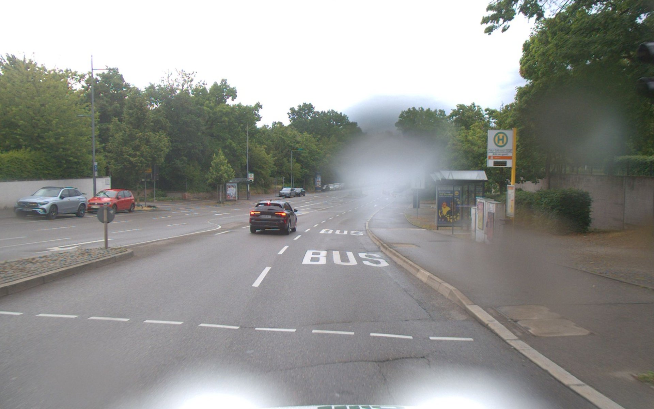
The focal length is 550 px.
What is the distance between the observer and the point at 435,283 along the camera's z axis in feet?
33.2

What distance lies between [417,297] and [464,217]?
21137mm

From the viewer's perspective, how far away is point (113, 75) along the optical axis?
60904mm

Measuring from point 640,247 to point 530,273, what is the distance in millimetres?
5978

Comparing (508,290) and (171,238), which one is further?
(171,238)

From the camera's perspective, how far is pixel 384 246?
18.7 metres

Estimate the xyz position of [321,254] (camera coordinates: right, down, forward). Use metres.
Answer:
(-0.33, 1.46, 15.83)

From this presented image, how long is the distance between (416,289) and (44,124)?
3751cm

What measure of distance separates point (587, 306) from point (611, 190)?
64.6ft

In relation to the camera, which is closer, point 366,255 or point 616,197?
point 366,255

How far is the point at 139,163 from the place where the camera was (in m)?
41.4

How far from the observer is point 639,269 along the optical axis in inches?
430

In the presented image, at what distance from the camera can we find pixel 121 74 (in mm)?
61647

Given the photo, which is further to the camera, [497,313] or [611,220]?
[611,220]

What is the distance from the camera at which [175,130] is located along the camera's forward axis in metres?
69.3

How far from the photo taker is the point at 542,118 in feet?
68.0

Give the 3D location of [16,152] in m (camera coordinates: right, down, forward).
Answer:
(-21.51, -3.18, 37.48)

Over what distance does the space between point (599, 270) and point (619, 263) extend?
1.61 m

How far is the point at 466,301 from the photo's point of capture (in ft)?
26.6

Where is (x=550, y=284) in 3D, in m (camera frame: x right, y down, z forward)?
(3.66, 1.32, 9.23)

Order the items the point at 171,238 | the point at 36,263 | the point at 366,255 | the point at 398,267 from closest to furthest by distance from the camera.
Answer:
the point at 36,263 < the point at 398,267 < the point at 366,255 < the point at 171,238

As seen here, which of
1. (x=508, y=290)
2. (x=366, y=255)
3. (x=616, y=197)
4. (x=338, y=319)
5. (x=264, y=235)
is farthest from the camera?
(x=616, y=197)

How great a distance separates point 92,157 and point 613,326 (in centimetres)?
4677
